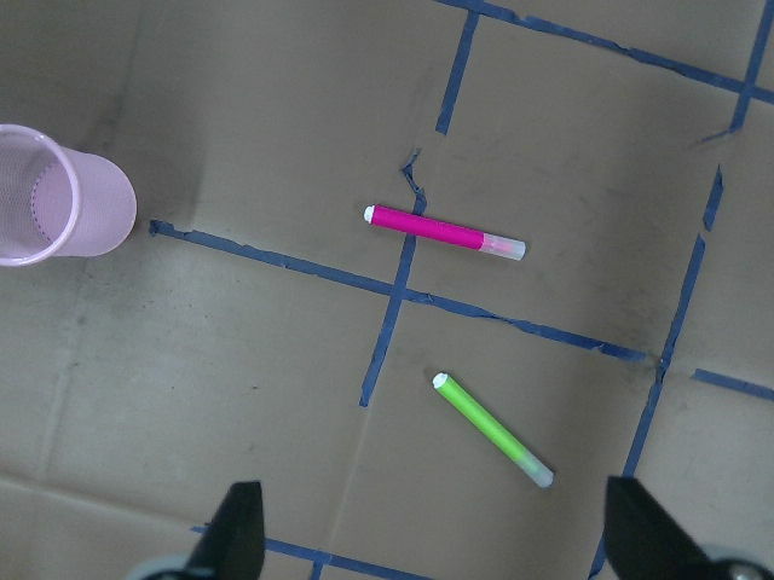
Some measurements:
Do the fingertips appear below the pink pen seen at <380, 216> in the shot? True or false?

True.

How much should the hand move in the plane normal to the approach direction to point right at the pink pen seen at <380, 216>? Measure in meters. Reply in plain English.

It's 0.020 metres left and 0.090 metres up in the gripper's frame.

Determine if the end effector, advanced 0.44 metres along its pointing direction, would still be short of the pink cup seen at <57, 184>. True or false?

false

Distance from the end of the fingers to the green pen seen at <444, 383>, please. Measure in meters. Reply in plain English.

About 0.305 metres straight-line.

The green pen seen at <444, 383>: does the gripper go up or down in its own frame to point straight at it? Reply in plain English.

It's down.

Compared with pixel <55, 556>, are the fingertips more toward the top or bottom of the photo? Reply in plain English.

The fingertips are nearer the top of the photo than pixel <55, 556>.

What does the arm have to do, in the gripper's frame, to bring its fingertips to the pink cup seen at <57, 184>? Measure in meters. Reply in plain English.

In the end effector's own frame, reaching the pink cup seen at <57, 184> takes a move of 0.278 metres left, 0.116 metres up and 0.298 metres forward.

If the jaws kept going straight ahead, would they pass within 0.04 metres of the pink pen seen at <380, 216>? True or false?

false

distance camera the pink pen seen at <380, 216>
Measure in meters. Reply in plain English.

0.452 metres from the camera.

